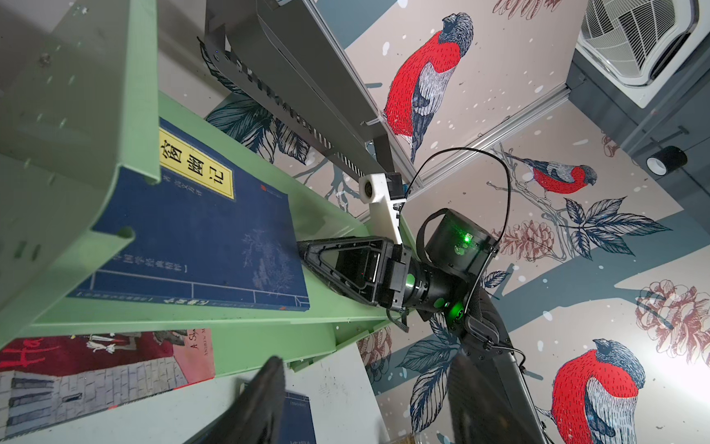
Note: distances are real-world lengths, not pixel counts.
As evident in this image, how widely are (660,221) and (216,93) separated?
1022 millimetres

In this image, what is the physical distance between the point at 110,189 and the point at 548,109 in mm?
1060

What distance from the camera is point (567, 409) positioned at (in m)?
0.688

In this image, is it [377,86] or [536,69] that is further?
[536,69]

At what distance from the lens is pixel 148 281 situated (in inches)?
6.18

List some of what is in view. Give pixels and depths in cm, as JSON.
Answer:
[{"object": "navy book", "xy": [195, 241], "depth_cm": 19.2}, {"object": "pink-and-red book", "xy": [81, 377], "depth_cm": 23.3}]

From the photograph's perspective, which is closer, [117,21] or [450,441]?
[117,21]

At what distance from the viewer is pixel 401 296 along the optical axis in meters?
0.287

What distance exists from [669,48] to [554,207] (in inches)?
75.47

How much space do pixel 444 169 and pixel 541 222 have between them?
1.075ft

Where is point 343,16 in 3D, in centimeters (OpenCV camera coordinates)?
(-1.7, -30.2, 42.0)

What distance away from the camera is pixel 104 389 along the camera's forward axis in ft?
0.793

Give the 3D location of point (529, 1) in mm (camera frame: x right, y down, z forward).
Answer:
(357, -423, 529)

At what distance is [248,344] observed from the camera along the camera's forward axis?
39.1 centimetres

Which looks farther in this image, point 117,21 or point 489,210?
point 489,210

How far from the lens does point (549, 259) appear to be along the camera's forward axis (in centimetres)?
75.5

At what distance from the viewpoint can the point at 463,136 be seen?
85.5 cm

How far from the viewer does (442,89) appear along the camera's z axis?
25.36 inches
